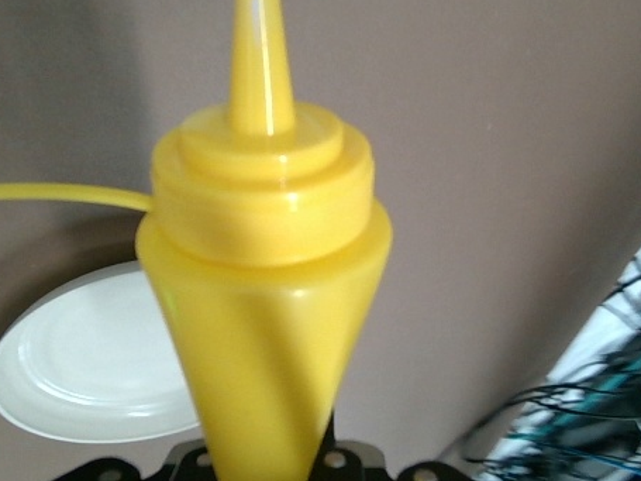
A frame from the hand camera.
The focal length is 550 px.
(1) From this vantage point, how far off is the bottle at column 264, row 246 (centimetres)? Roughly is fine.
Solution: It's about 9 centimetres away.
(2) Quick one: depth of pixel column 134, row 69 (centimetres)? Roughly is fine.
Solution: Its depth is about 25 centimetres.
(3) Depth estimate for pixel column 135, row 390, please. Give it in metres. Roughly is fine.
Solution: Close to 0.43 metres.
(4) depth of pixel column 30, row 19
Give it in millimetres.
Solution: Looks like 217 millimetres.
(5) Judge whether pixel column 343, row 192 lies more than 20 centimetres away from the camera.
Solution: no
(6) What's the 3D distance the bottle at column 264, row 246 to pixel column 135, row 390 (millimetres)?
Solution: roughly 383 millimetres
